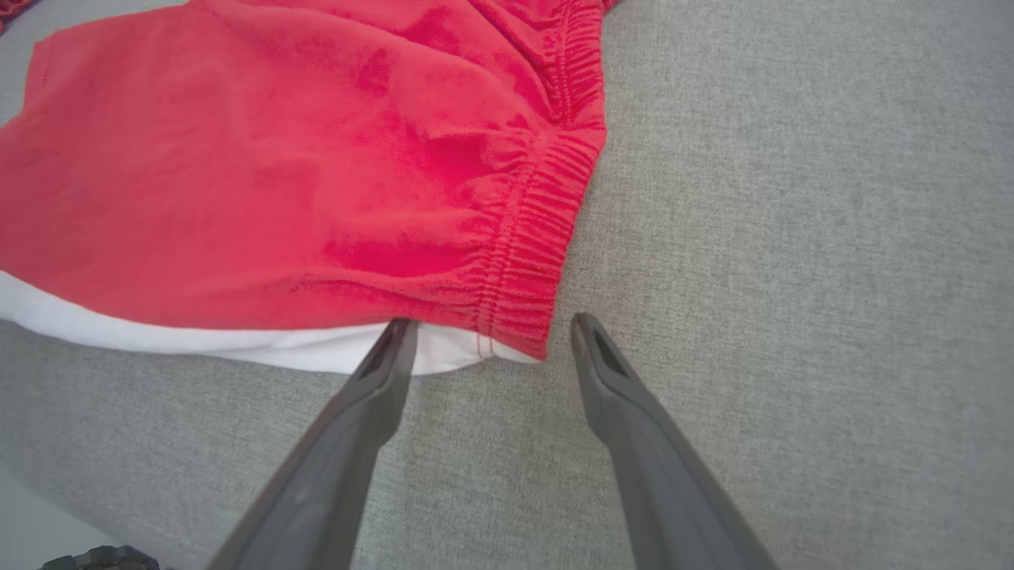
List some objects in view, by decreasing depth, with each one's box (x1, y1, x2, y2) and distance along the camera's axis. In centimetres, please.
- dark red fabric: [0, 0, 605, 358]; 15.6 cm
- black plastic part: [571, 314, 777, 570]; 5.8 cm
- black plastic part: [208, 319, 417, 570]; 5.7 cm

